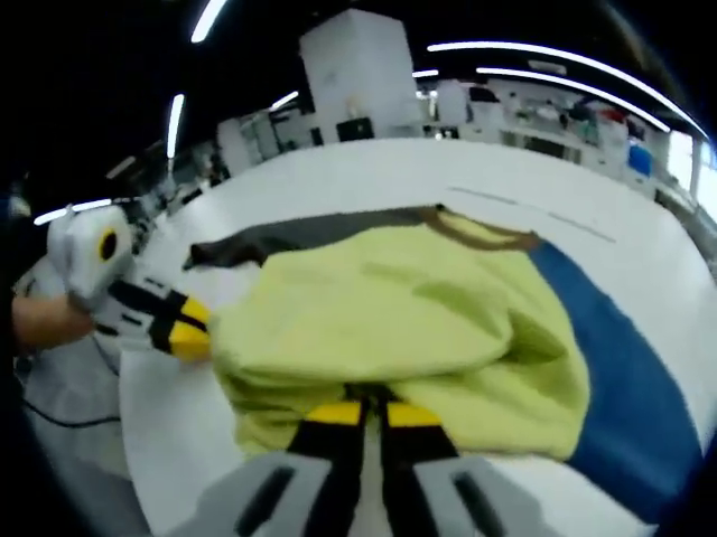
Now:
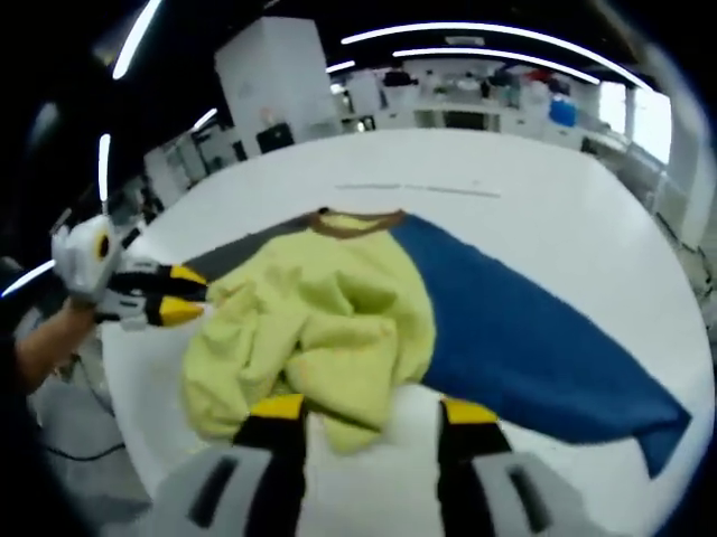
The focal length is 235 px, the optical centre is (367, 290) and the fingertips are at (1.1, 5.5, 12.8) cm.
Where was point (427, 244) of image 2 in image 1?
[567, 280]
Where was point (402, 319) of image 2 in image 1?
[550, 370]
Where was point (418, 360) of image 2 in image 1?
[567, 430]
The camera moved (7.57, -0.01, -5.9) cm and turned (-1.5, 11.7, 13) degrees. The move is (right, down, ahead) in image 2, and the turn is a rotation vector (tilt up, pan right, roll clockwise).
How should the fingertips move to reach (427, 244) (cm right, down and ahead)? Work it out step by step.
In image 1: (567, 280)
Lens distortion: too large to triangulate
Depth ≈ 24.9 cm
Right of the camera ≈ 6.5 cm
Down from the camera ≈ -5.1 cm
Offset = (right, down, depth) - fingertips = (6.5, -5.1, 24.9) - (1.1, 5.5, 12.8) = (5.4, -10.6, 12.1) cm
Between the fingers? no
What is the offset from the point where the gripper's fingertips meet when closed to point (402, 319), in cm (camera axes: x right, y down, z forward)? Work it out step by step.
In image 1: (550, 370)
Lens distortion: too large to triangulate
Depth ≈ 18.0 cm
Right of the camera = (x - centre x) × depth / focal length = (402 - 367) × 18.0 / 235 = 2.7 cm
Down from the camera = (y - centre y) × depth / focal length = (319 - 290) × 18.0 / 235 = 2.2 cm
Offset = (right, down, depth) - fingertips = (2.7, 2.2, 18.0) - (1.1, 5.5, 12.8) = (1.6, -3.3, 5.2) cm
Between the fingers? no
